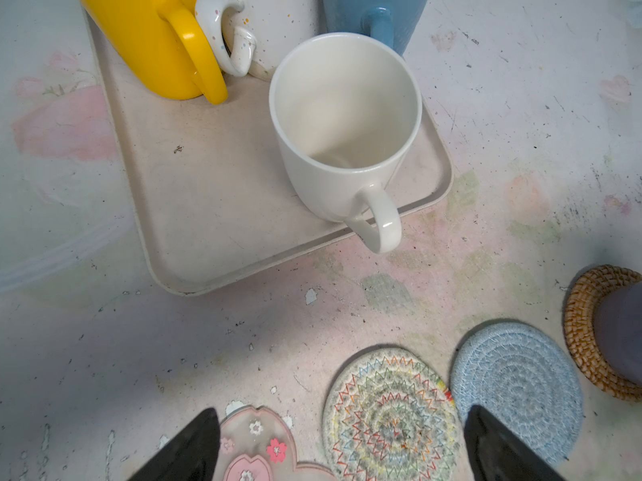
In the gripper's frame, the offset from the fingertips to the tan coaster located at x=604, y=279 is 241 mm to the right, 35 mm down and 148 mm forward.
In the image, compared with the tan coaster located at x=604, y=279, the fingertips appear lower.
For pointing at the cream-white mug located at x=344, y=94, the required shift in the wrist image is up.
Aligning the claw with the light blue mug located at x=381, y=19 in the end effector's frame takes 29 mm to the right and 141 mm up.
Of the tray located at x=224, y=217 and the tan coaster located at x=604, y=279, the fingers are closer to the tray.
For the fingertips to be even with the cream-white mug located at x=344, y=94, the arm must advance 153 mm.
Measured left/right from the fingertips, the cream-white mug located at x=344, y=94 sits 5 mm to the right.
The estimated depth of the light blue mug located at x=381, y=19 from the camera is 177 mm.
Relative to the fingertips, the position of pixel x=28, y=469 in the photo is lower.
